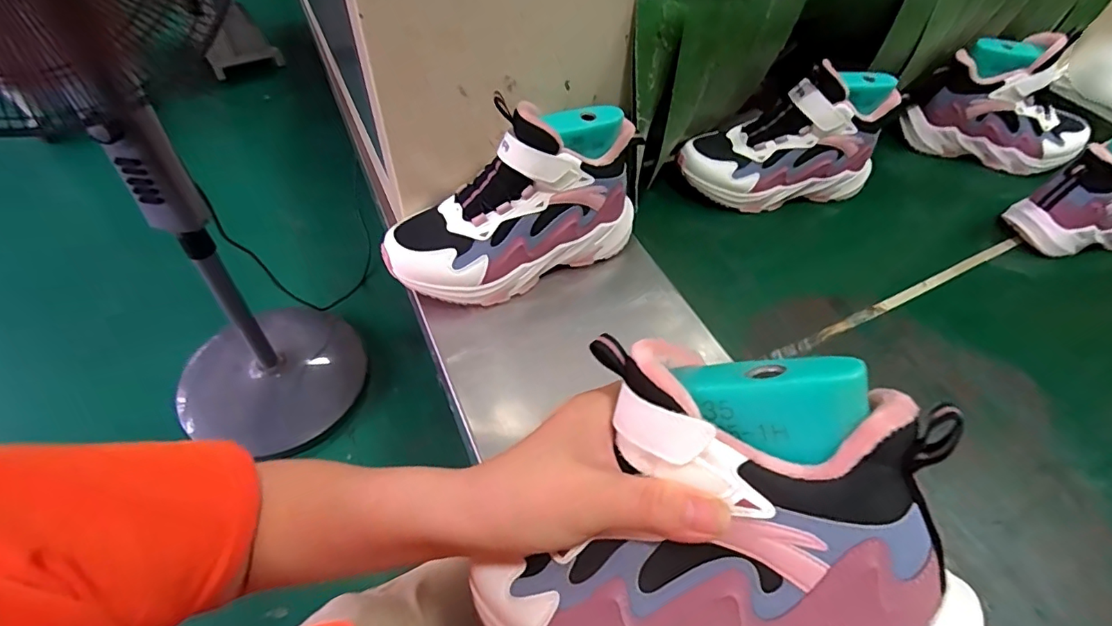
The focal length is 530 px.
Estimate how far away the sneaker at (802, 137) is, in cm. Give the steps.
Edges: (703, 196), (898, 81)
Real span parallel to the image plane ≈ 26.0 cm
Apparent span = √((898 − 703)² + (196 − 81)²) = 226 px
Distance from the camera = focal length × real span / apparent span = 530 × 26.0 / 226 = 61.0 cm
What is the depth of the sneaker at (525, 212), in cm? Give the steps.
Edges: (388, 230), (633, 228)
Real span parallel to the image plane ≈ 21.9 cm
Apparent span = √((633 − 388)² + (230 − 228)²) = 245 px
Distance from the camera = focal length × real span / apparent span = 530 × 21.9 / 245 = 47.4 cm
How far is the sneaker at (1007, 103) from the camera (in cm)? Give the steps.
Edges: (899, 124), (1088, 124)
Real span parallel to the image plane ≈ 24.8 cm
Apparent span = 1088 − 899 = 189 px
Distance from the camera = focal length × real span / apparent span = 530 × 24.8 / 189 = 69.5 cm
